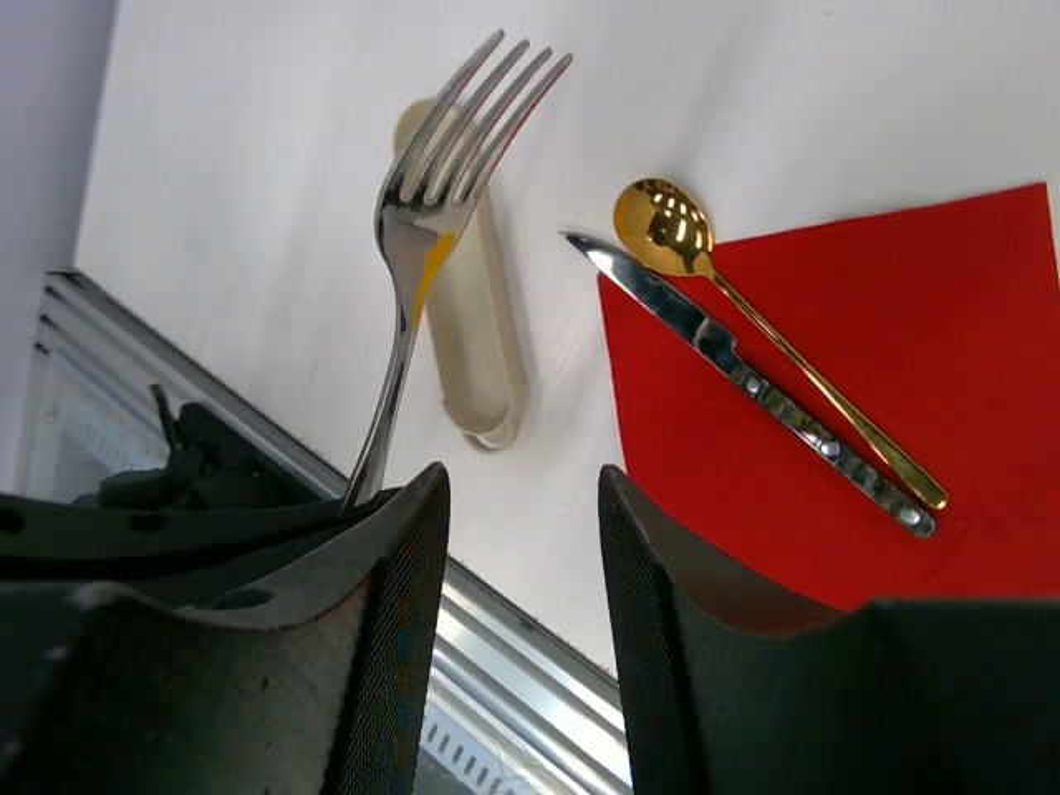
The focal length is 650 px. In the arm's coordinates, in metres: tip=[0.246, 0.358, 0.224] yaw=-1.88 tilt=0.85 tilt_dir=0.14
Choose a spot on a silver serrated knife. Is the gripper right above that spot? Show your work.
Silver serrated knife: pixel (713, 340)
Spot straight below the gripper: (705, 388)
Offset right in the picture: about 0.003 m
Offset up in the picture: about 0.025 m
Picture right, in the arm's axes = (cos(yaw), sin(yaw)) = (cos(-1.88), sin(-1.88)) = (-0.304, -0.953)
Picture up, in the arm's axes = (-sin(yaw), cos(yaw)) = (0.953, -0.304)
Move = offset right * picture right + offset up * picture up = 0.003 * (-0.304, -0.953) + 0.025 * (0.953, -0.304) = (0.023, -0.010) m
New position = tip + move = (0.246, 0.358) + (0.023, -0.010) = (0.269, 0.348) m
Distance to move = sqrt(0.023^2 + (-0.010)^2) = 0.025 m
Lined up (within 0.02 m)? 0.025 >= 0.02, so no
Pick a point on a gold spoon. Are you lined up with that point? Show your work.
Gold spoon: pixel (660, 222)
Spot straight below the gripper: (705, 388)
Offset right in the picture: about -0.020 m
Offset up in the picture: about 0.081 m
Picture right, in the arm's axes = (cos(yaw), sin(yaw)) = (cos(-1.88), sin(-1.88)) = (-0.304, -0.953)
Picture up, in the arm's axes = (-sin(yaw), cos(yaw)) = (0.953, -0.304)
Move = offset right * picture right + offset up * picture up = -0.020 * (-0.304, -0.953) + 0.081 * (0.953, -0.304) = (0.083, -0.006) m
New position = tip + move = (0.246, 0.358) + (0.083, -0.006) = (0.329, 0.352) m
Distance to move = sqrt(0.083^2 + (-0.006)^2) = 0.083 m
Lined up (within 0.02 m)? 0.083 >= 0.02, so no
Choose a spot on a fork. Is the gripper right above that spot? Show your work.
Fork: pixel (433, 189)
Spot straight below the gripper: (705, 388)
Offset right in the picture: about -0.021 m
Offset up in the picture: about 0.065 m
Picture right, in the arm's axes = (cos(yaw), sin(yaw)) = (cos(-1.88), sin(-1.88)) = (-0.304, -0.953)
Picture up, in the arm's axes = (-sin(yaw), cos(yaw)) = (0.953, -0.304)
Move = offset right * picture right + offset up * picture up = -0.021 * (-0.304, -0.953) + 0.065 * (0.953, -0.304) = (0.068, 0.000) m
New position = tip + move = (0.246, 0.358) + (0.068, 0.000) = (0.314, 0.358) m
Distance to move = sqrt(0.068^2 + 0.000^2) = 0.068 m
Lined up (within 0.02 m)? 0.068 >= 0.02, so no
